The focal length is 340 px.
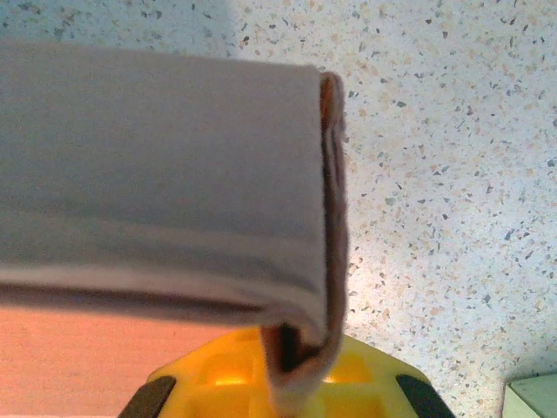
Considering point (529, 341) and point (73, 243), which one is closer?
point (73, 243)

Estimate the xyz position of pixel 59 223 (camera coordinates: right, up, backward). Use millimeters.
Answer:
(-58, -3, -89)

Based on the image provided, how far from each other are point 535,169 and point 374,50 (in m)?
0.092

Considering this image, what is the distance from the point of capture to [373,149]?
0.452 ft

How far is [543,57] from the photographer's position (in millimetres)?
140

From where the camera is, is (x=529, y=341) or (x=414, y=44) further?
(x=529, y=341)

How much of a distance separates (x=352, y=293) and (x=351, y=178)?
51 millimetres

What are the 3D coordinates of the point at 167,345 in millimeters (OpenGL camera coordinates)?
(-46, -55, -140)

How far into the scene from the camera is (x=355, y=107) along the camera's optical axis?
0.436ft

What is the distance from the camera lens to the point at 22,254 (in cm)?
8.4

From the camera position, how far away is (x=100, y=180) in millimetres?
95

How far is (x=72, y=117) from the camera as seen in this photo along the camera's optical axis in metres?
0.101

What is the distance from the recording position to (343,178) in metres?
0.137

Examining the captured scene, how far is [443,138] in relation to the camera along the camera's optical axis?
0.463 ft

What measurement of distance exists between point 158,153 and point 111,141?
0.048 feet

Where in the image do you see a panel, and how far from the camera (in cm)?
(157,174), 9.6 cm

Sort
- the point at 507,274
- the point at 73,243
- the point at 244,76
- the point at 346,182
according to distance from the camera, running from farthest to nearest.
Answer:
1. the point at 507,274
2. the point at 346,182
3. the point at 244,76
4. the point at 73,243
